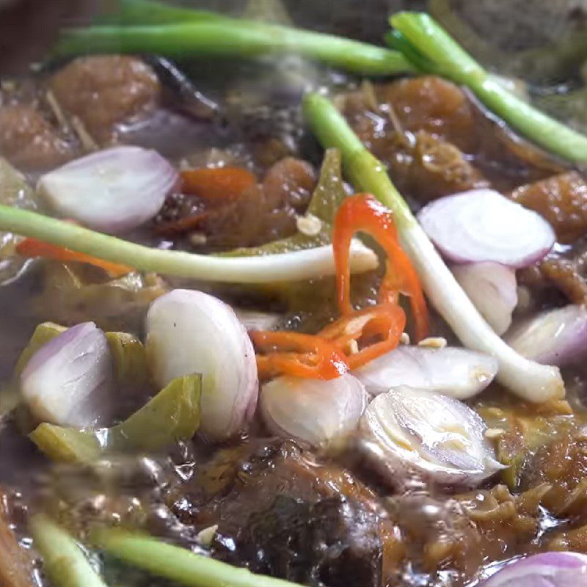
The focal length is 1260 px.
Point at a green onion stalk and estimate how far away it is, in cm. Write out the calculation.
Location: (429, 259)
Edge pixels: (306, 96), (539, 400)
Apparent span = √((539 − 306)² + (400 − 96)²) = 383 px
Actual span ≈ 7.9 cm
Depth = focal length × actual span / apparent span = 1260 × 7.9 / 383 = 26.0 cm
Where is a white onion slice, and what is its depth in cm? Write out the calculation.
Location: (205, 354)
Edge pixels: (166, 293), (244, 424)
Apparent span = √((244 − 166)² + (424 − 293)²) = 152 px
Actual span ≈ 2.7 cm
Depth = focal length × actual span / apparent span = 1260 × 2.7 / 152 = 22.4 cm
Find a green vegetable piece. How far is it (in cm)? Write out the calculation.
Location: (225, 40)
Edge pixels: (64, 31), (410, 64)
Apparent span = √((410 − 64)² + (64 − 31)²) = 348 px
Actual span ≈ 8.9 cm
Depth = focal length × actual span / apparent span = 1260 × 8.9 / 348 = 32.2 cm
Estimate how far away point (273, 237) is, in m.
0.271
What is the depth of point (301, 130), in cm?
30.6
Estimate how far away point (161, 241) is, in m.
0.271
